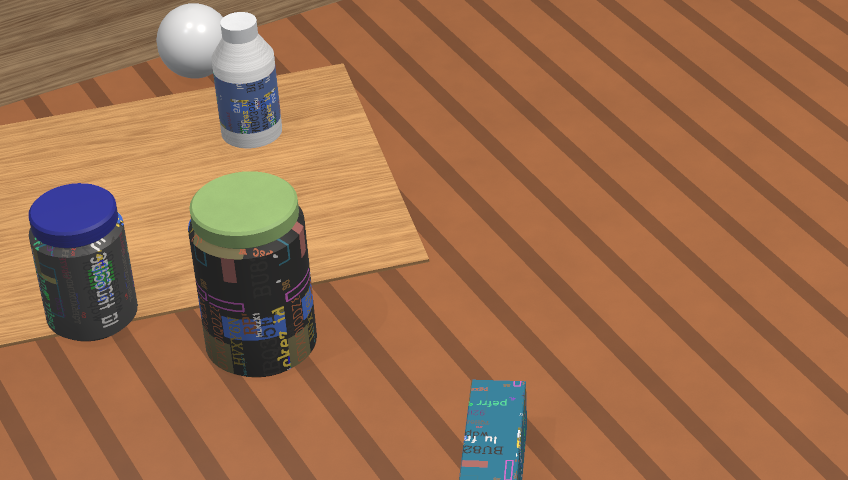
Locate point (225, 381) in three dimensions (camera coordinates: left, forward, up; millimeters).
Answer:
(146, 1481, -104)

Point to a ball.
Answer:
(189, 39)

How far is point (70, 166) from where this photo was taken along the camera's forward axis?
170.9 cm

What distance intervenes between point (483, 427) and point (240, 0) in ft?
7.043

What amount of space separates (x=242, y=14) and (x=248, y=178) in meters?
0.271

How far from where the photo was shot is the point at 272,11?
3379 mm

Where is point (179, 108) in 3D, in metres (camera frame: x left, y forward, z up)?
(0.215, 1.772, 0.116)

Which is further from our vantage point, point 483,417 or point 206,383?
point 206,383

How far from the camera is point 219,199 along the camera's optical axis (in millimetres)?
1433

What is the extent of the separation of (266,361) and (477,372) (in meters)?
0.154

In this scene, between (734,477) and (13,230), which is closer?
(734,477)

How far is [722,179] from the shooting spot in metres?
1.652

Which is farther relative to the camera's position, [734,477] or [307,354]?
[307,354]

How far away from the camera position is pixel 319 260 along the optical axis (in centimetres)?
158.7

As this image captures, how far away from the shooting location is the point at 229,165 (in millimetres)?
1698

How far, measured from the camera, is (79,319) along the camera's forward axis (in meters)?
1.501

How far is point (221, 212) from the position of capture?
142.1 cm

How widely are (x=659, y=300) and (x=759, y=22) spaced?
16.44 inches
